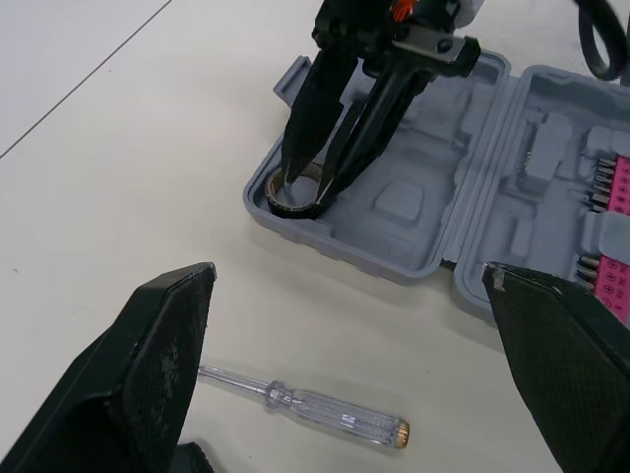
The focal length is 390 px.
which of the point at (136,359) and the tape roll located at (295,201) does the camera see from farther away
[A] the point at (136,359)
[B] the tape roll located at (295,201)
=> [B] the tape roll located at (295,201)
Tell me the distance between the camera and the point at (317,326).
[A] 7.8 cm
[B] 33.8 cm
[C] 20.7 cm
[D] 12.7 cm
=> [C] 20.7 cm
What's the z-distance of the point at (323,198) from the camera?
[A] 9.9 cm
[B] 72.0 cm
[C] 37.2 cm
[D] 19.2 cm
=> [D] 19.2 cm
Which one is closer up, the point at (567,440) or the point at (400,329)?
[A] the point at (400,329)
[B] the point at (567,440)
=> [B] the point at (567,440)
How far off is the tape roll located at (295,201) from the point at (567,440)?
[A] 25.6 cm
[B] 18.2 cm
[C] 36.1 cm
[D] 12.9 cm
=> [B] 18.2 cm
